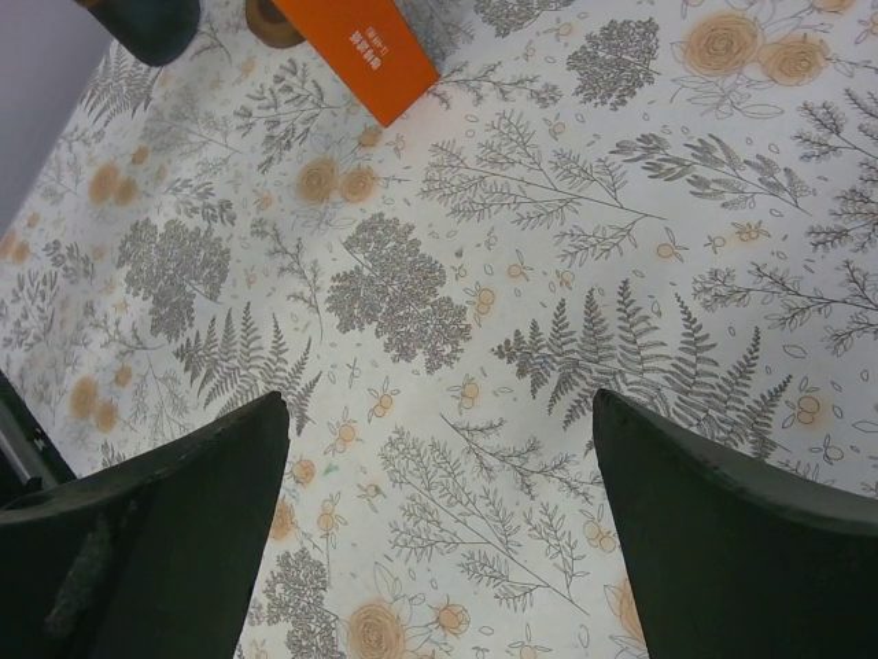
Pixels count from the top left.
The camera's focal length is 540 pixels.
Along the direction of approach, how far does the orange box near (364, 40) lie ahead of the tips?
Options: 3.6 in | 2.1 in | 6.2 in | 10.8 in
10.8 in
Operator question: is the orange box on the right of the gripper?
Options: Yes | No
No
